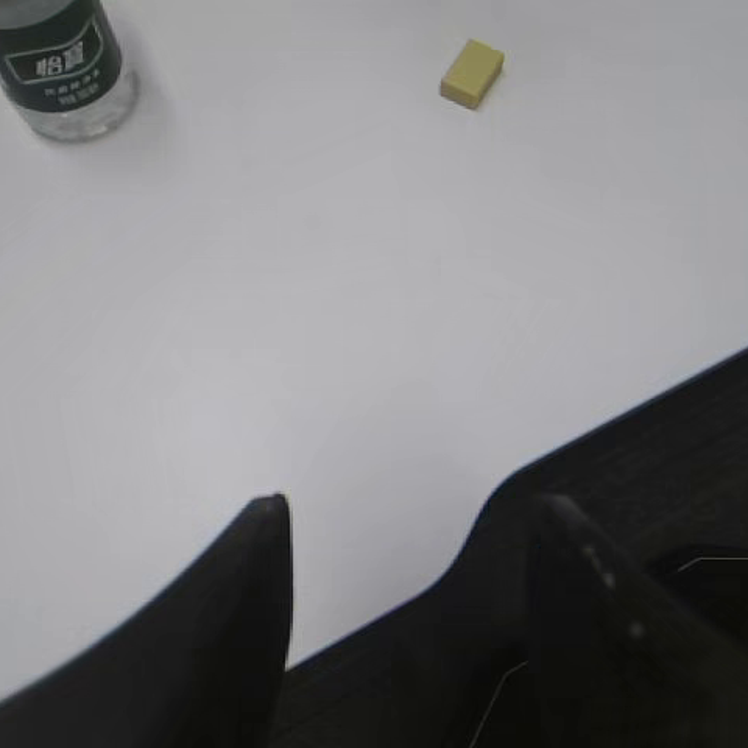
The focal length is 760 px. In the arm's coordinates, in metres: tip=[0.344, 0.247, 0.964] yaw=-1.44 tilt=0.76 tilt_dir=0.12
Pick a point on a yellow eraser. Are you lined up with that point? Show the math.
Yellow eraser: pixel (472, 74)
Going straight down, the gripper lands at: (390, 626)
Offset right in the picture ≈ 0.037 m
Offset up in the picture ≈ 0.259 m
Picture right, in the arm's axes = (cos(yaw), sin(yaw)) = (cos(-1.44), sin(-1.44)) = (0.130, -0.991)
Picture up, in the arm's axes = (-sin(yaw), cos(yaw)) = (0.991, 0.130)
Move = offset right × picture right + offset up × picture up = 0.037 × (0.130, -0.991) + 0.259 × (0.991, 0.130) = (0.261, -0.003) m
Goal = tip + move = (0.344, 0.247) + (0.261, -0.003) = (0.605, 0.244) m
Distance to move = √(0.261² + (-0.003)²) = 0.261 m
Lined up (within 0.02 m)? 0.261 ≥ 0.02, so no
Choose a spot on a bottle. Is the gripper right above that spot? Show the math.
Bottle: pixel (50, 50)
Going straight down, the gripper lands at: (390, 626)
Offset right in the picture ≈ -0.144 m
Offset up in the picture ≈ 0.221 m
Picture right, in the arm's axes = (cos(yaw), sin(yaw)) = (cos(-1.44), sin(-1.44)) = (0.130, -0.991)
Picture up, in the arm's axes = (-sin(yaw), cos(yaw)) = (0.991, 0.130)
Move = offset right × picture right + offset up × picture up = -0.144 × (0.130, -0.991) + 0.221 × (0.991, 0.130) = (0.200, 0.171) m
Goal = tip + move = (0.344, 0.247) + (0.200, 0.171) = (0.544, 0.418) m
Distance to move = √(0.200² + 0.171²) = 0.263 m
Lined up (within 0.02 m)? 0.263 ≥ 0.02, so no
